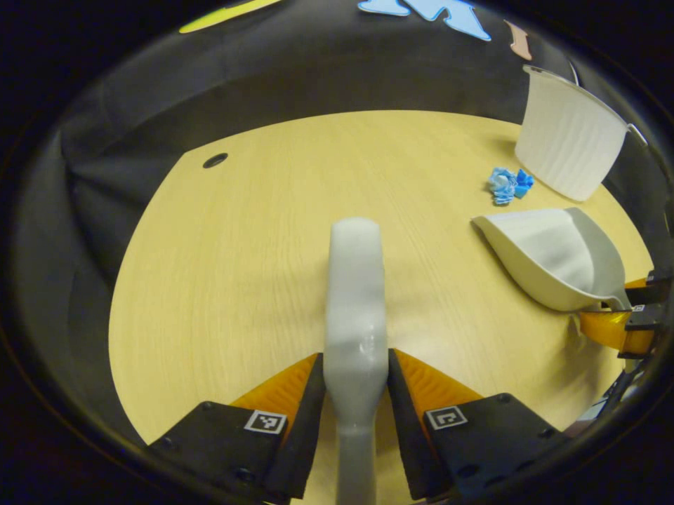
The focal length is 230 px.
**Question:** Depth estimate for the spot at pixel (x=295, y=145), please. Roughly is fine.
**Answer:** 369 mm

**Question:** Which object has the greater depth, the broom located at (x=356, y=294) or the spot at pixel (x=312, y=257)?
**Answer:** the spot at pixel (x=312, y=257)

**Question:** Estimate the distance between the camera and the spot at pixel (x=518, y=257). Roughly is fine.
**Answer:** 166 mm

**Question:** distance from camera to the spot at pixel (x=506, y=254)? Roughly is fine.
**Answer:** 185 mm

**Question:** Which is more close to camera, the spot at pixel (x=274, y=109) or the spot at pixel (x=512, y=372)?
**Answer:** the spot at pixel (x=512, y=372)

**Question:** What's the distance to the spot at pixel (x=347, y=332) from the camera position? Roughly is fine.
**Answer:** 117 mm

